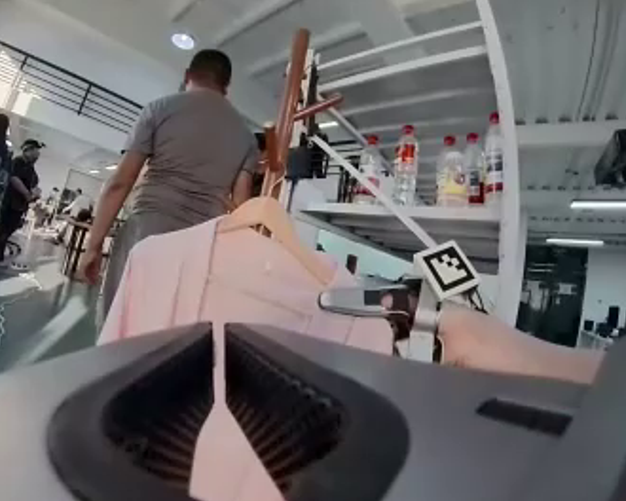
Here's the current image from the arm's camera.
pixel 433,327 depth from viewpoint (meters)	0.336
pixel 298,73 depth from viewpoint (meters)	0.508
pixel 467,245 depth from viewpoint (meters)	0.926
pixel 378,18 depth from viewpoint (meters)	1.431
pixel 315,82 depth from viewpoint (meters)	0.915
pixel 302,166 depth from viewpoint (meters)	0.837
